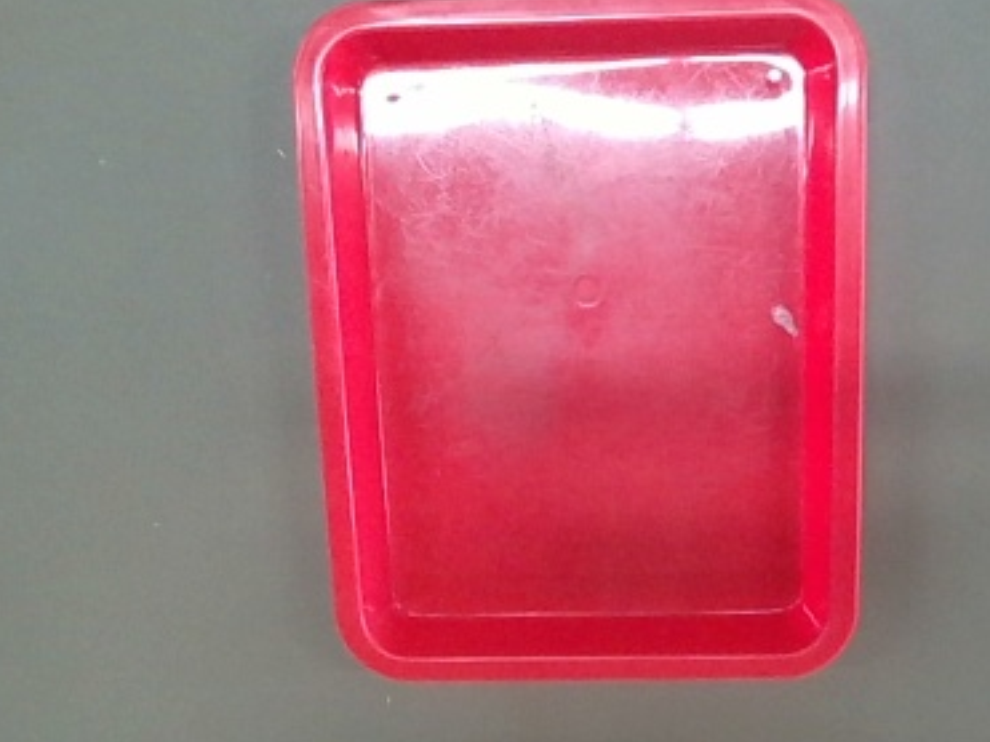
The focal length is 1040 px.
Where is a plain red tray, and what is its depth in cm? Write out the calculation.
Position in the image: (585, 204)
Edge pixels: (316, 332), (860, 332)
Size in pixels = 860 - 316 = 544 px
Physical size ≈ 26.1 cm
Depth = focal length · physical size / size in pixels = 1040 · 26.1 / 544 = 49.9 cm
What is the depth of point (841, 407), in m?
0.496
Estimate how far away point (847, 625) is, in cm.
51.5
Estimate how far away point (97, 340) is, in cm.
53.7
